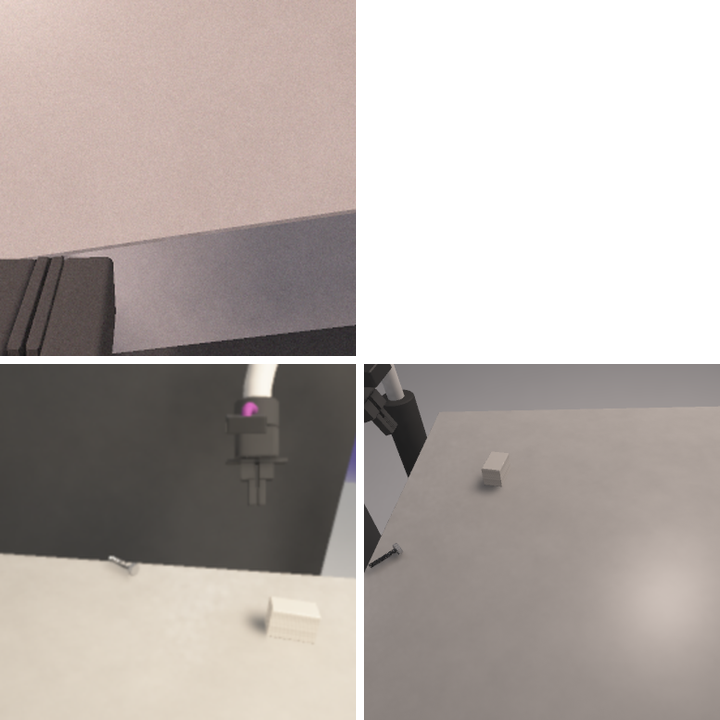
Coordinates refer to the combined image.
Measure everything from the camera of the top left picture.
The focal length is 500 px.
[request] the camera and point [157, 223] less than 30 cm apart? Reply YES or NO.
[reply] YES
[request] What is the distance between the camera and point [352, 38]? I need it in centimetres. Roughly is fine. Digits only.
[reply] 21
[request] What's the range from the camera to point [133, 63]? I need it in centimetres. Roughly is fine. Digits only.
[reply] 22
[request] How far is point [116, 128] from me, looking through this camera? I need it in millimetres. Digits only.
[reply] 226
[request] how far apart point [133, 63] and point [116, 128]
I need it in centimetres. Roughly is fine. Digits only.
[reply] 3
